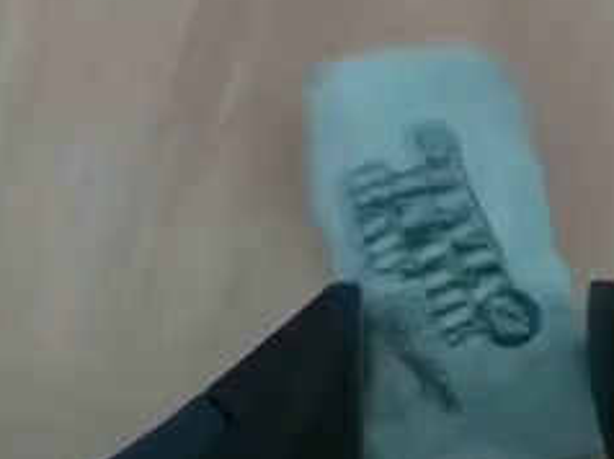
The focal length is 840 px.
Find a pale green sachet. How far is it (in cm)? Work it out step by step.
Pixel: (437, 233)
Endpoints: (346, 282), (554, 244)
Apparent size = √((554 − 346)² + (282 − 244)²) = 211 px
Physical size ≈ 3.0 cm
Depth = focal length × physical size / apparent size = 840 × 3.0 / 211 = 11.9 cm
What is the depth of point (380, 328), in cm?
11.1
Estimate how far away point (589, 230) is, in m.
0.126
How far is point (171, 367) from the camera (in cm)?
11.3
